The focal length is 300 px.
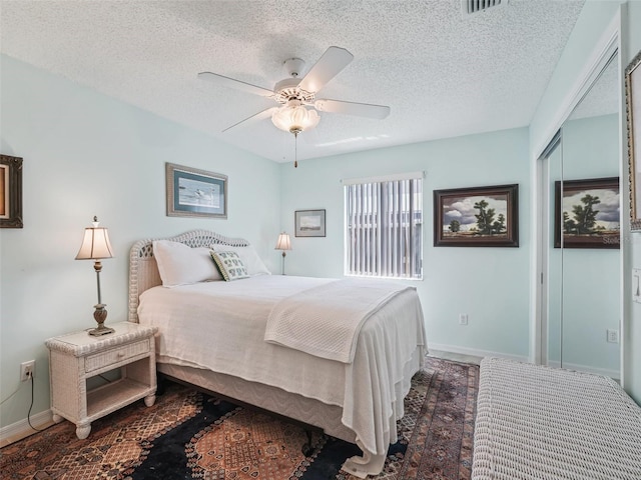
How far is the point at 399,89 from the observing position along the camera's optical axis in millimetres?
2430

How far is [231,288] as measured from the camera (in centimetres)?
264

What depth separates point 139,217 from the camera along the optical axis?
2.85 m

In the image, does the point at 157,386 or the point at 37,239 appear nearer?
the point at 37,239

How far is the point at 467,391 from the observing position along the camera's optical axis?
2617mm

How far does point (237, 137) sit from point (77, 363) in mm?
2718

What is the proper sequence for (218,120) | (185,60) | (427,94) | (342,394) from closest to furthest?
1. (342,394)
2. (185,60)
3. (427,94)
4. (218,120)

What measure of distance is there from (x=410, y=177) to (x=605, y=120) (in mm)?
2564

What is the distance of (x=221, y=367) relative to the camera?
2162 mm

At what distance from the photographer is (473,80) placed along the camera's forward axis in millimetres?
2303

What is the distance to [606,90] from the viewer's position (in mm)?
1277

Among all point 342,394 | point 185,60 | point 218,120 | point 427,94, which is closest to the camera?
point 342,394

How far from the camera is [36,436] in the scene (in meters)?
2.03

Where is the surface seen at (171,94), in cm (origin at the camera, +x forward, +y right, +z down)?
(255, -126, -123)

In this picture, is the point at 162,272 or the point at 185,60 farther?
the point at 162,272

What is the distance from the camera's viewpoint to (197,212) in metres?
3.44

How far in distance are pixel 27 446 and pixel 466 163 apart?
4.52 meters

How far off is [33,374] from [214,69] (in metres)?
2.52

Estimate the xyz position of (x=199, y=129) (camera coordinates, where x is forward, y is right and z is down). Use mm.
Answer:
(3395, -1358, -1245)

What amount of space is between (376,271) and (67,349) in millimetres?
3252

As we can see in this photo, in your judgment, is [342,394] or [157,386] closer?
[342,394]

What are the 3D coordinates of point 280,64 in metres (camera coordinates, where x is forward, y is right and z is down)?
(2.06, -0.27, -1.20)

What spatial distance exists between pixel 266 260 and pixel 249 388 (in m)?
2.57
